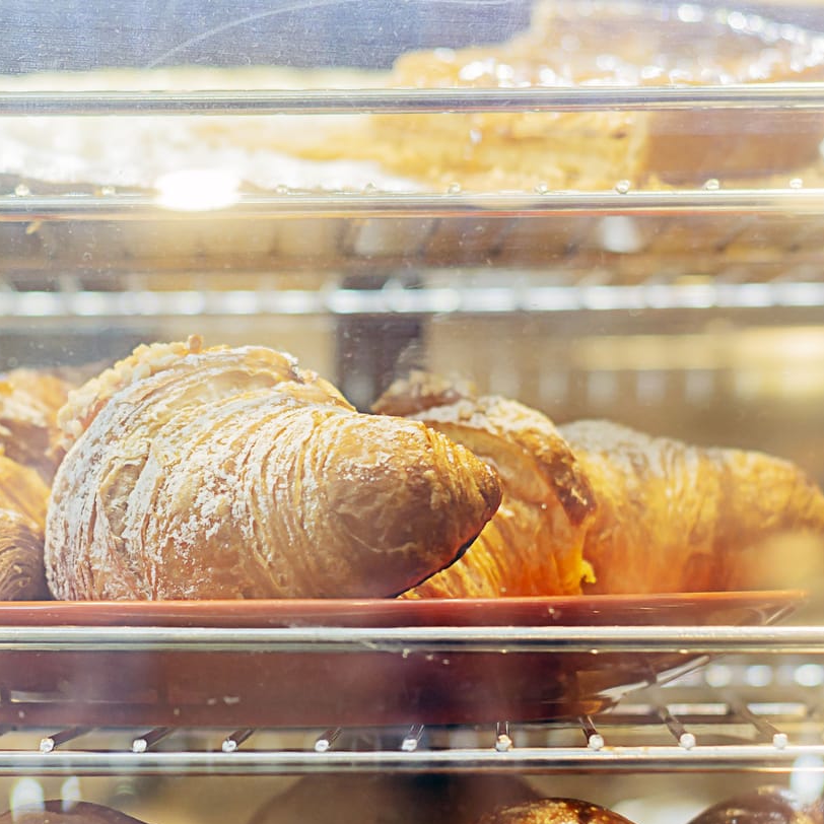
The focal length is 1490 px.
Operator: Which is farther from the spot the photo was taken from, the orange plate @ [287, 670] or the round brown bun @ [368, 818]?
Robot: round brown bun
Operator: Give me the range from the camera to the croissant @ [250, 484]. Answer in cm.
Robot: 35.3
